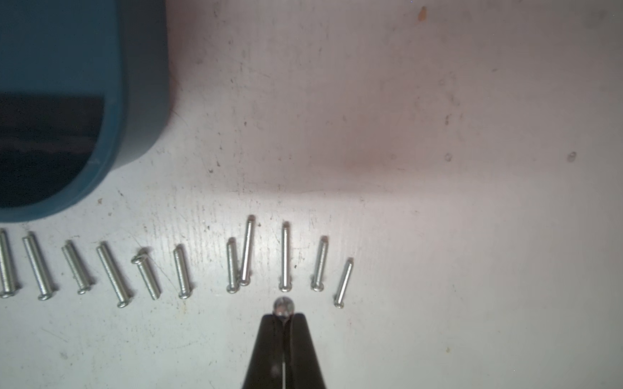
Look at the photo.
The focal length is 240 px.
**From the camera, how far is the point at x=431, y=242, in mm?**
179 millimeters

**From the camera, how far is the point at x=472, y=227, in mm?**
179 millimeters

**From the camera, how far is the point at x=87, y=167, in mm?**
79 millimeters

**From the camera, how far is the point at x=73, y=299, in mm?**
162 millimeters

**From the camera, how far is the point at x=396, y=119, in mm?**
151 millimeters

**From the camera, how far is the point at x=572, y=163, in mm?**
174 millimeters

